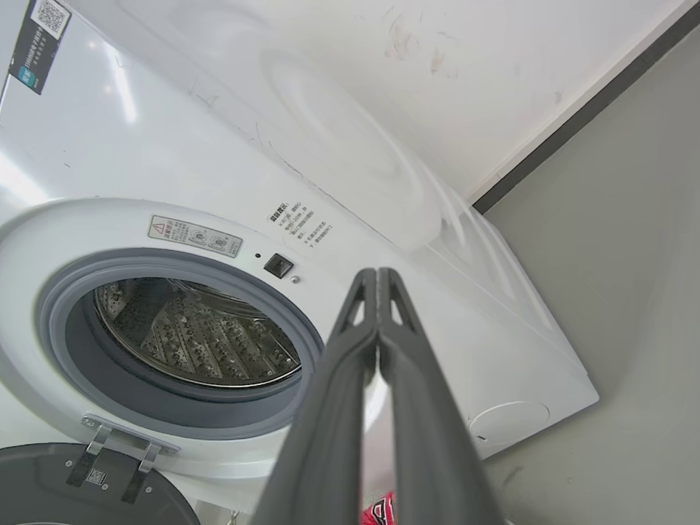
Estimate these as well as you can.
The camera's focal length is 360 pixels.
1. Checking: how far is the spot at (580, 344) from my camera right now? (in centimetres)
56.7 centimetres
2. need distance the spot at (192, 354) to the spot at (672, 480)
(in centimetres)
79.5 centimetres
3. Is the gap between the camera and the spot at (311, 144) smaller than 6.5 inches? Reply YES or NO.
NO
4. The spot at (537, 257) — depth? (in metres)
0.744 metres
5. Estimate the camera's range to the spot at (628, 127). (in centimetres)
71.0 centimetres
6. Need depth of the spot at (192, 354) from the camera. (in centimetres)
75.9 centimetres
